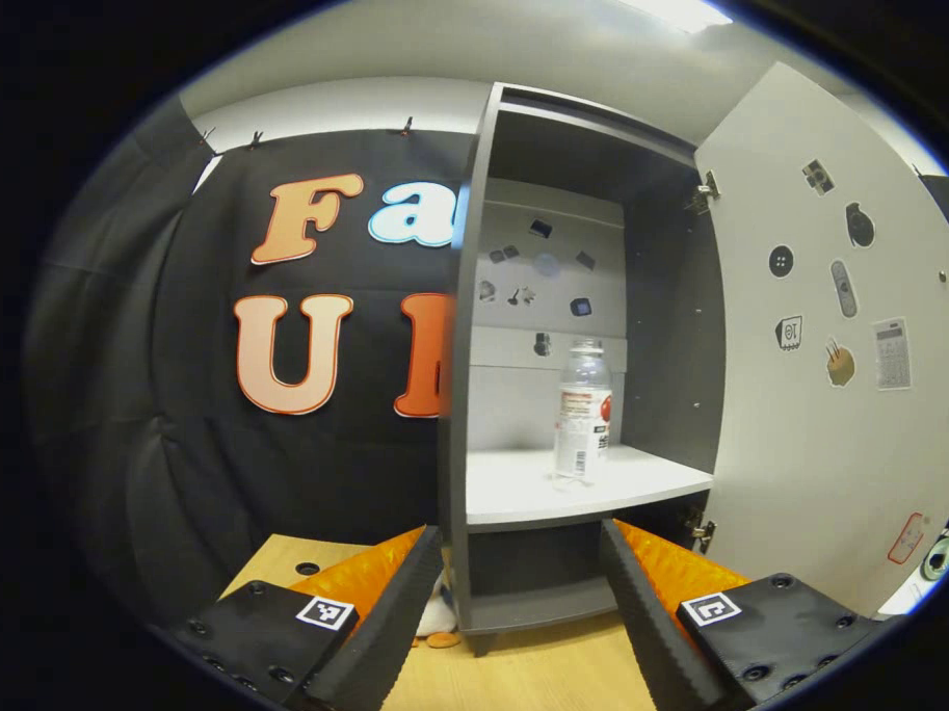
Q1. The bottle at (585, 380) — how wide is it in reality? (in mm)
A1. I'd put it at 60 millimeters.

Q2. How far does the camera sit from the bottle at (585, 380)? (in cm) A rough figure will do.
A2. Maybe 36 centimeters.

